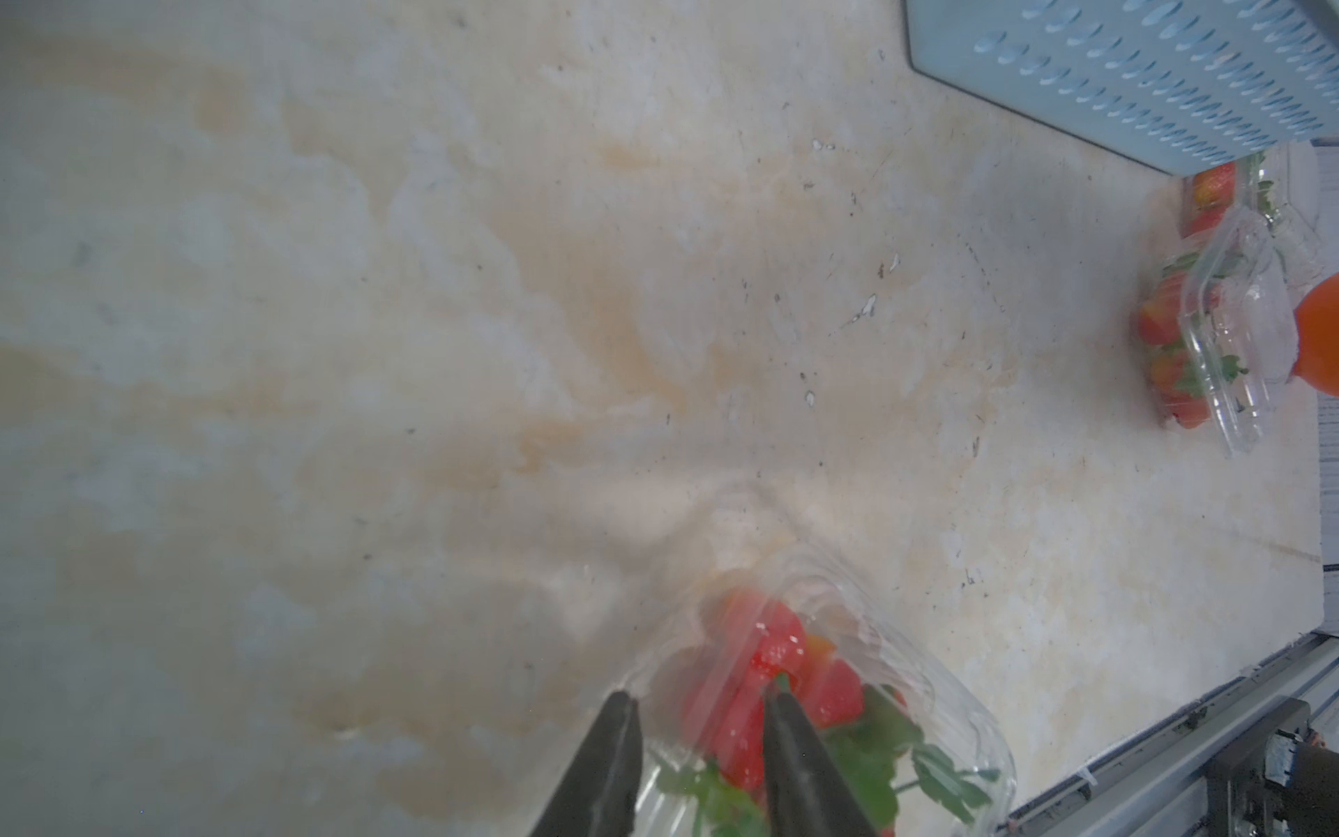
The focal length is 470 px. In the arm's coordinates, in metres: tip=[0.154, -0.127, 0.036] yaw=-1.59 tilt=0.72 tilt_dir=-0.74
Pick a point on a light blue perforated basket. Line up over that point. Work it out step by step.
Light blue perforated basket: at (1192, 82)
Where the gripper would land: (634, 659)
Gap right in the image: about 0.225 m
Gap up in the image: about 0.188 m
Image right, in the arm's axes = (cos(yaw), sin(yaw)) = (cos(-1.59), sin(-1.59)) = (-0.019, -1.000)
Image up, in the arm's axes = (-sin(yaw), cos(yaw)) = (1.000, -0.019)
Move = gap right * image right + gap up * image up = 0.225 * (-0.019, -1.000) + 0.188 * (1.000, -0.019) = (0.184, -0.229) m
Target = tip + move = (0.154, -0.127) + (0.184, -0.229) = (0.338, -0.356) m
Distance to move = sqrt(0.184^2 + (-0.229)^2) = 0.294 m
Already lined up (within 0.02 m)? 0.294 >= 0.02, so no
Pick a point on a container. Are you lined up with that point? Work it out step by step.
Container: at (1215, 326)
Where the gripper would land: (634, 659)
Gap right in the image: about 0.319 m
Gap up in the image: about 0.109 m
Image right, in the arm's axes = (cos(yaw), sin(yaw)) = (cos(-1.59), sin(-1.59)) = (-0.019, -1.000)
Image up, in the arm's axes = (-sin(yaw), cos(yaw)) = (1.000, -0.019)
Move = gap right * image right + gap up * image up = 0.319 * (-0.019, -1.000) + 0.109 * (1.000, -0.019) = (0.103, -0.321) m
Target = tip + move = (0.154, -0.127) + (0.103, -0.321) = (0.257, -0.448) m
Distance to move = sqrt(0.103^2 + (-0.321)^2) = 0.337 m
Lined up (within 0.02 m)? 0.337 >= 0.02, so no
